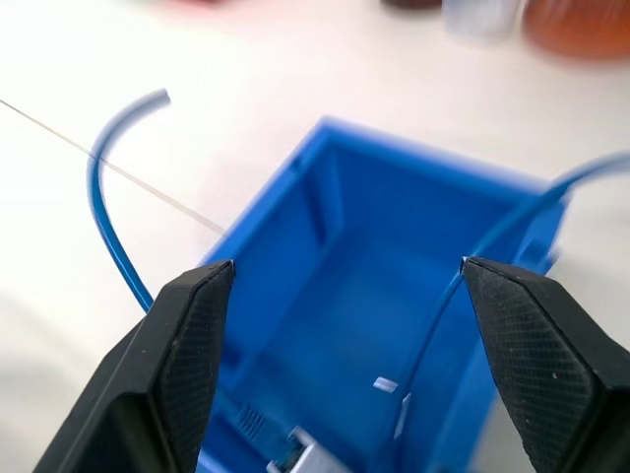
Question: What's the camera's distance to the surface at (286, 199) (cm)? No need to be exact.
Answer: about 21 cm

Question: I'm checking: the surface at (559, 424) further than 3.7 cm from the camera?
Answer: yep

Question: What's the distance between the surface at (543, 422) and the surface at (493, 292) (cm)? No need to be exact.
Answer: about 3 cm

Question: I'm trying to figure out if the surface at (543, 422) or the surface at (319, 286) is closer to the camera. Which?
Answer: the surface at (543, 422)

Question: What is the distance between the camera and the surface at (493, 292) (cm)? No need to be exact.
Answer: about 9 cm

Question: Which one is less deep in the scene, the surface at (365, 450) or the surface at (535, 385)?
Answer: the surface at (535, 385)

